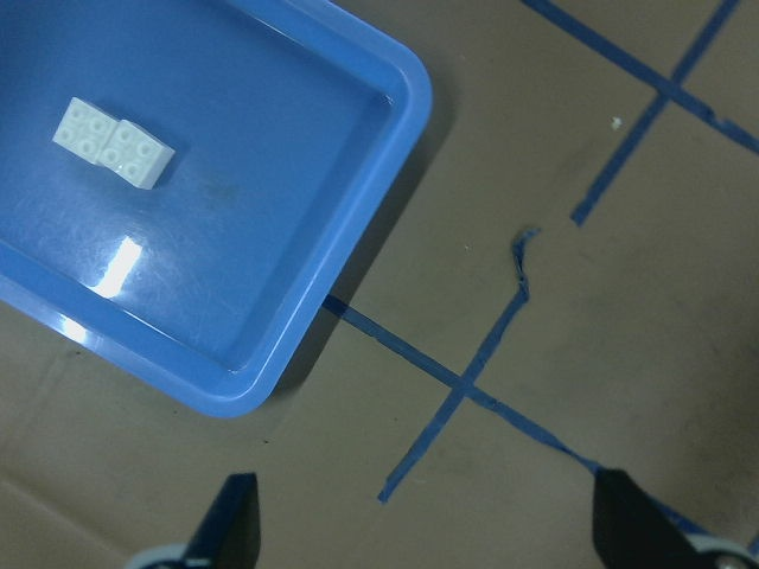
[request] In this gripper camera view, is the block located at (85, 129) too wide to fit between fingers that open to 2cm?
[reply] yes
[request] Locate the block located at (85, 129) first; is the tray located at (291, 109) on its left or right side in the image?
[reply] right
